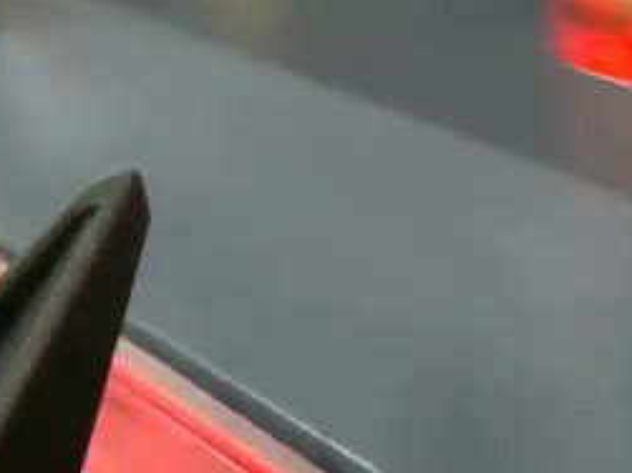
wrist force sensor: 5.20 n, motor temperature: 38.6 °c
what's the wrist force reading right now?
5.20 n
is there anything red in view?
yes, there's some red
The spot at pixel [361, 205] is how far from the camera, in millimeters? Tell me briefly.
Around 285 millimetres.
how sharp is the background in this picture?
it's quite blurry, with soft, smeared edges.
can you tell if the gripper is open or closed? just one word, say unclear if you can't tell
unclear
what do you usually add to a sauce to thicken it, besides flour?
cornstarch mixed with water
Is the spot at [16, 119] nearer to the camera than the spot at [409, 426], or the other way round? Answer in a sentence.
The spot at [409, 426] is closer to the camera.
